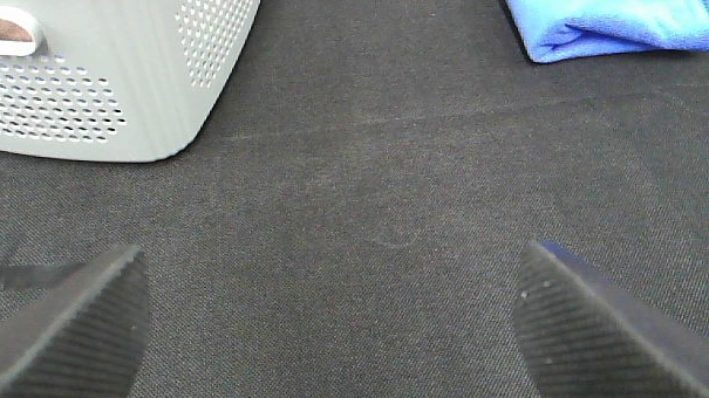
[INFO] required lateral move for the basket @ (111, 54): left
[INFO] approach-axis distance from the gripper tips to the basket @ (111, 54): 254 mm
